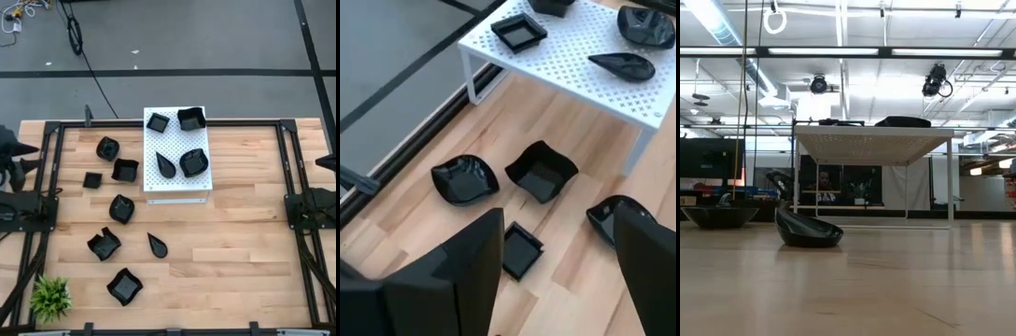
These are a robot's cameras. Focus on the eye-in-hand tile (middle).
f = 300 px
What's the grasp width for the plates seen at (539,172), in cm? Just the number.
8.3
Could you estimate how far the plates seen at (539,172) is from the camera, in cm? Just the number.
47.5
